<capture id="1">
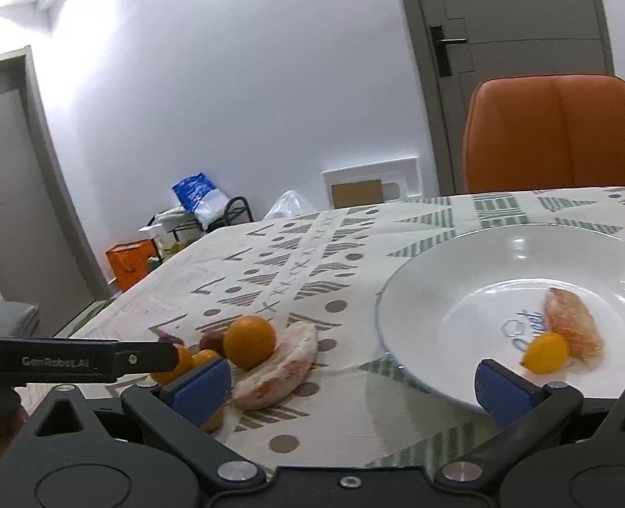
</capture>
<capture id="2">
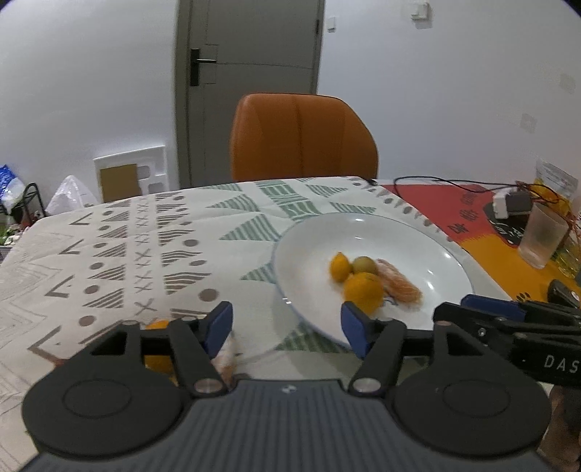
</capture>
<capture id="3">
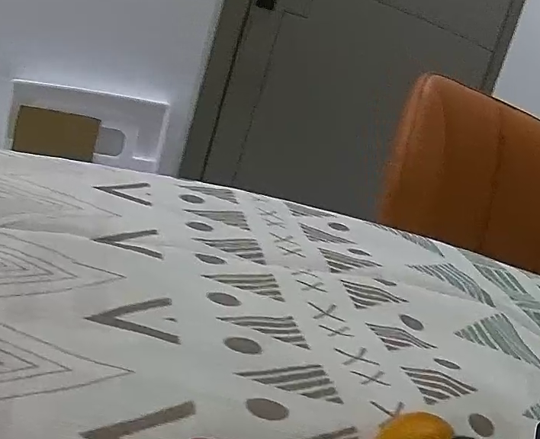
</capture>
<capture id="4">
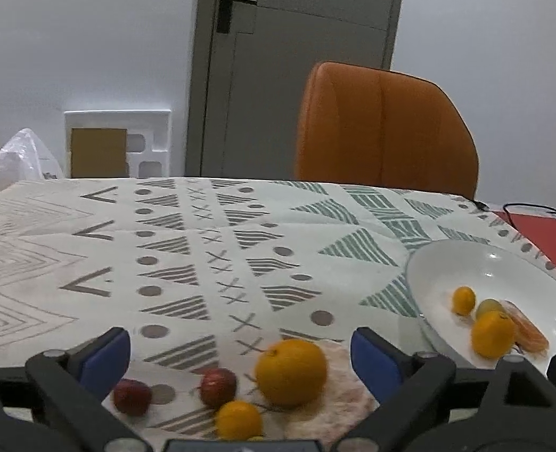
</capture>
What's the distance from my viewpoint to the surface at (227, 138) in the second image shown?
1.53 m.
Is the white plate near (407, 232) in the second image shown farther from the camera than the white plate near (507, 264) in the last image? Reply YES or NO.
NO.
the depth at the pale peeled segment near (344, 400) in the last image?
0.21 m.
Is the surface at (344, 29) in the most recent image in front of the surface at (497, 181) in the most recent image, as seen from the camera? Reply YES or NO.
NO.
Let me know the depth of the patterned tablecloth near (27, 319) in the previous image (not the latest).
0.23 m.
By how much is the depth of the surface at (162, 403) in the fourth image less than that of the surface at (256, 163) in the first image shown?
1.73 m.
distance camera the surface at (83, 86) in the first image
2.11 m.
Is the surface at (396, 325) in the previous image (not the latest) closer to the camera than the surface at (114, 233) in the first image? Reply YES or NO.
YES.
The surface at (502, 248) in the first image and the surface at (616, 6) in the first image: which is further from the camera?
The surface at (616, 6) in the first image.
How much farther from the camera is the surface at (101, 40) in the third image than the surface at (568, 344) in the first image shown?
1.32 m.
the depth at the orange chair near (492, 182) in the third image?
0.82 m.
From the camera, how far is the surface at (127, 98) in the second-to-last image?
1.55 m.
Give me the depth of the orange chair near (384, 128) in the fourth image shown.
0.83 m.
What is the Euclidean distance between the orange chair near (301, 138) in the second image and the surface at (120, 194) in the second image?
1.21 m.
